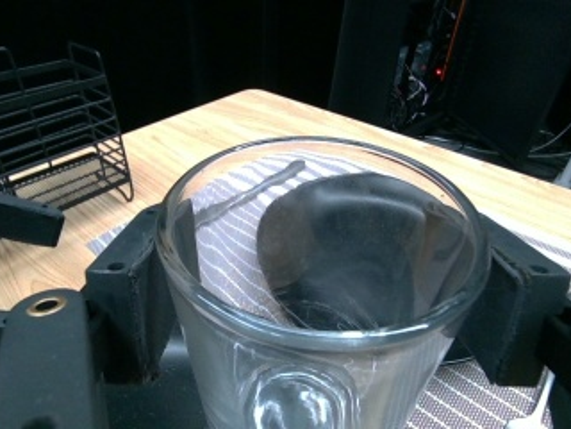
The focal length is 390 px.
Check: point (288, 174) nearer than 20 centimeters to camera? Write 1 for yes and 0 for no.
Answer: 1
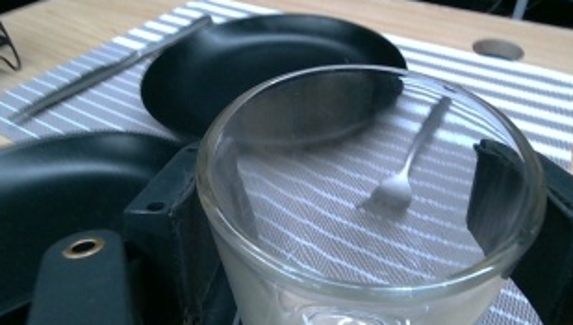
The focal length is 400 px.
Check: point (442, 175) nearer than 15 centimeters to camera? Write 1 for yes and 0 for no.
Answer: 1
